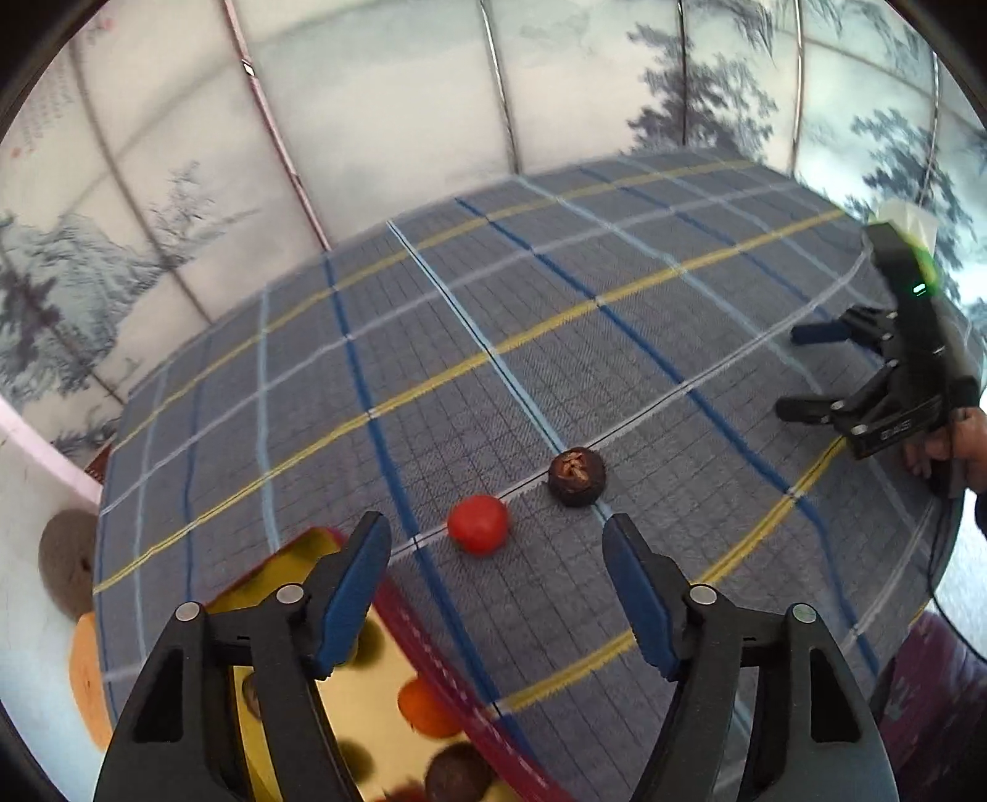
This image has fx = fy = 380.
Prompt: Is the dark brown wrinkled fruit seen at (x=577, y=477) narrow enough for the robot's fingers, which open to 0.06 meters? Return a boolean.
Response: true

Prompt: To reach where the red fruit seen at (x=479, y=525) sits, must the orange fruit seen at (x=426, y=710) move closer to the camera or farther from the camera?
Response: farther

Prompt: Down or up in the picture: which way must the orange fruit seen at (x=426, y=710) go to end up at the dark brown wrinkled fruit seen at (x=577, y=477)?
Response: up

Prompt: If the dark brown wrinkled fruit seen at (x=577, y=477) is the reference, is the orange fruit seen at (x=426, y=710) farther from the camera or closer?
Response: closer

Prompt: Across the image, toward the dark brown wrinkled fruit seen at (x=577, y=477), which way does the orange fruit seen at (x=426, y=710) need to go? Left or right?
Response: right

